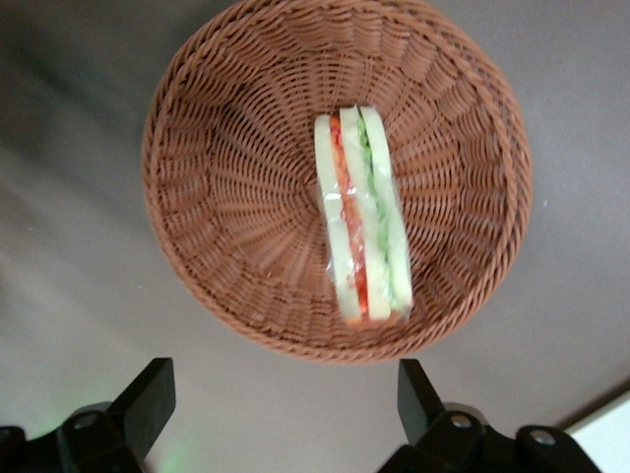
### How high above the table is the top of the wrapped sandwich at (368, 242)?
13 cm

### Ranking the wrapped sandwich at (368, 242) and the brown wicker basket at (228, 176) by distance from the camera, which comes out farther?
the brown wicker basket

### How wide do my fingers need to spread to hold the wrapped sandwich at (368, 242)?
5 cm

